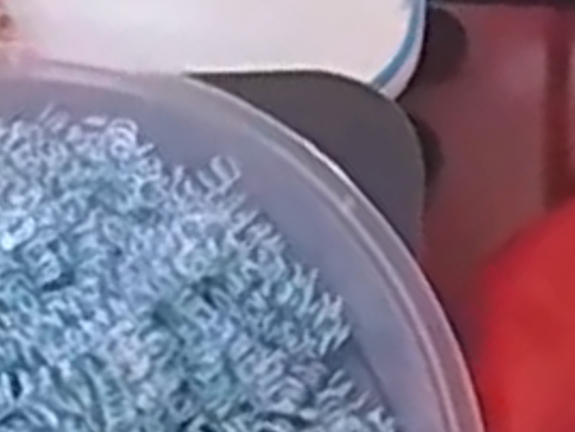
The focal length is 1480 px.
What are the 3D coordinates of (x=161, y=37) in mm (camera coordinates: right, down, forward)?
(-43, -62, 520)

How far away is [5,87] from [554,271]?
337 millimetres

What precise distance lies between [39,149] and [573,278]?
336mm

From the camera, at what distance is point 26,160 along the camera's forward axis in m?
0.346

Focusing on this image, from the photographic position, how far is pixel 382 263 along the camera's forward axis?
311 millimetres

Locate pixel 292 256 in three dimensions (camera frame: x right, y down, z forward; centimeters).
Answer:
(0.1, 0.9, 33.6)

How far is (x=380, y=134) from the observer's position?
36.8 centimetres

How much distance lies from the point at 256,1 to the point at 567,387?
22.0 cm

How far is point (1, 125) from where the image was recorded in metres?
0.352

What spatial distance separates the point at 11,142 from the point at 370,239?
0.297ft

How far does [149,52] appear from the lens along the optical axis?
51.7 cm

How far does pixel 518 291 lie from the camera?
2.079 feet

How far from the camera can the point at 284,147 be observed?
0.327 meters

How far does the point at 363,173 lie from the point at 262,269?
0.156 feet

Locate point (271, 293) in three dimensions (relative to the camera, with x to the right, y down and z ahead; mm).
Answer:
(-3, 17, 332)

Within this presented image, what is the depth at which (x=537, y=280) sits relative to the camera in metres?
0.632

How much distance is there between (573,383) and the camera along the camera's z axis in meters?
0.620
